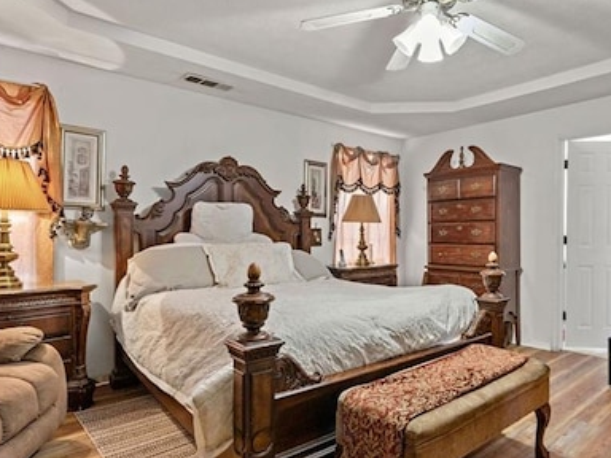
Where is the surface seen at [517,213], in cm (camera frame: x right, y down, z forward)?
(233, -16, 435)

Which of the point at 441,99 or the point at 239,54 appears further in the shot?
the point at 441,99

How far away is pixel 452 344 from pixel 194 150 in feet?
9.37

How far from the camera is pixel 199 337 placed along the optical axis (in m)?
2.15

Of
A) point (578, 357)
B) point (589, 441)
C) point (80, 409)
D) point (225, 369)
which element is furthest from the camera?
point (578, 357)

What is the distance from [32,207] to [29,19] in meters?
1.16

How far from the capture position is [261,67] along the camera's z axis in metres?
3.70

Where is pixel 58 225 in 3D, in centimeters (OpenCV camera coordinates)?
(-176, -3, 354)

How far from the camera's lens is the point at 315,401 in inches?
78.2

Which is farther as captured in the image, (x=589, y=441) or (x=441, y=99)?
(x=441, y=99)

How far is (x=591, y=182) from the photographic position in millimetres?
4003

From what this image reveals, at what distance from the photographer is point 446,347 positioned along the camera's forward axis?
8.05ft

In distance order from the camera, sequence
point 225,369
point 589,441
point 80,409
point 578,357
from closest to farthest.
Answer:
point 225,369, point 589,441, point 80,409, point 578,357

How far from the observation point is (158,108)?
397 centimetres

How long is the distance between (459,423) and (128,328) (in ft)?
7.58

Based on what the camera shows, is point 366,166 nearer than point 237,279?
No

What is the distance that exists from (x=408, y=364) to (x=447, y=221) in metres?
2.73

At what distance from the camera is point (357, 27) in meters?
2.85

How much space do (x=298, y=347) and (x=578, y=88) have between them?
3370 mm

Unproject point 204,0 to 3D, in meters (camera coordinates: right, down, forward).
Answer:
(-0.57, -1.35, 2.70)

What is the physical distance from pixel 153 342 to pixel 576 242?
3.96m

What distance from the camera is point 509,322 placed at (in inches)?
164

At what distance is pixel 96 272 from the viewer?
370 cm
